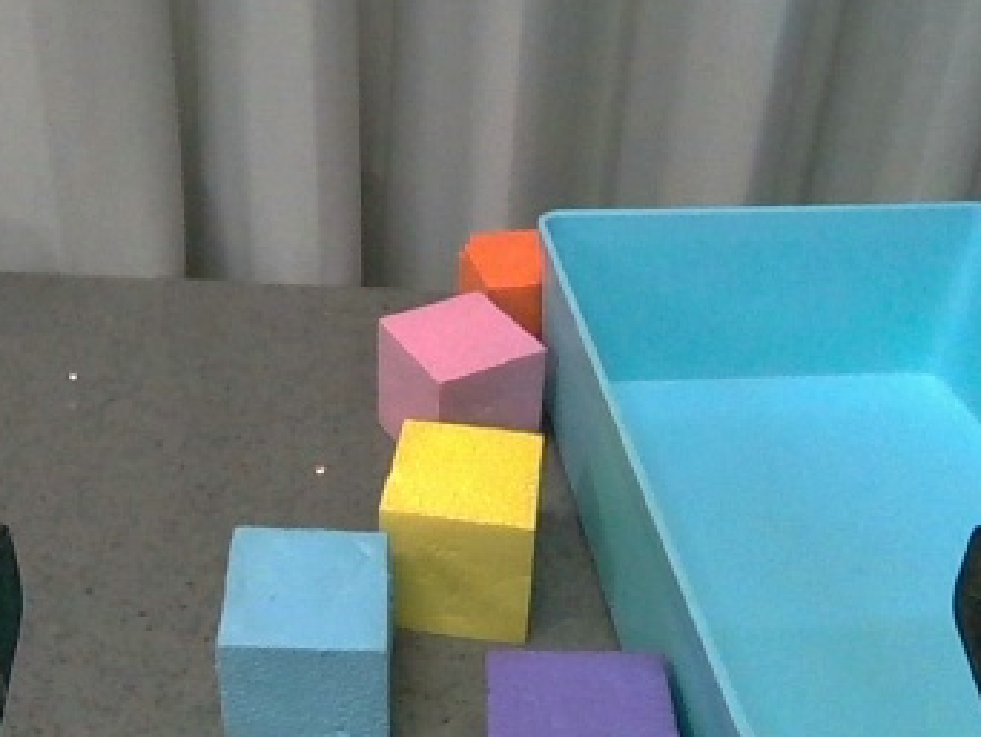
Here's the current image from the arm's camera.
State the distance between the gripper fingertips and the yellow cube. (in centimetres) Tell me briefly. About 35.1 centimetres straight-line.
